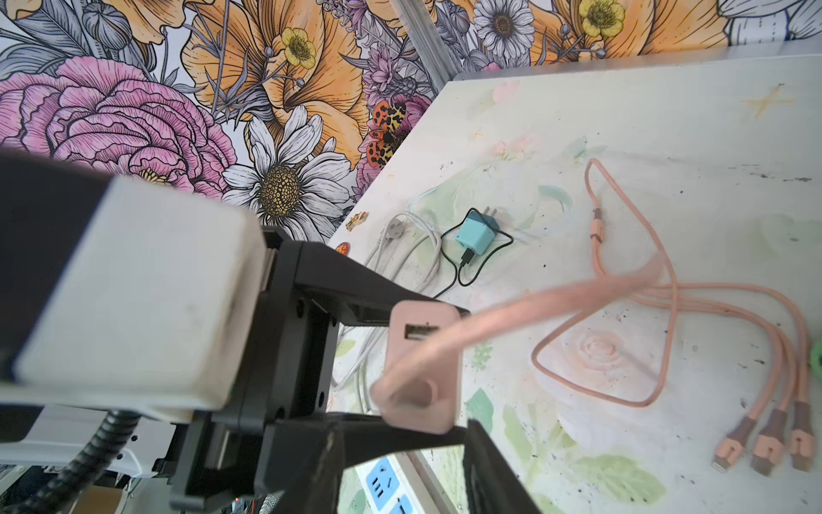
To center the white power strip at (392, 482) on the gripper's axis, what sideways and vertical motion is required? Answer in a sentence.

The alignment correction needed for the white power strip at (392, 482) in the gripper frame is 0.9cm left and 22.2cm down.

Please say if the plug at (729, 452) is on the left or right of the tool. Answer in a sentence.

The lateral correction needed for the plug at (729, 452) is to the right.

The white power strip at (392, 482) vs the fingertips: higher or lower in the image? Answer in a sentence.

In the image, the white power strip at (392, 482) appears lower than the fingertips.

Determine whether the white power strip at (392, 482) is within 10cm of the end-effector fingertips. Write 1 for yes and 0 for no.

0

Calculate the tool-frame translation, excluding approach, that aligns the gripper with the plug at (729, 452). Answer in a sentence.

To center the plug at (729, 452) on the tool axis, the gripper moves 22.0cm right and 9.8cm down.

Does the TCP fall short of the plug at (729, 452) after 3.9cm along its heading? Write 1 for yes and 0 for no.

1

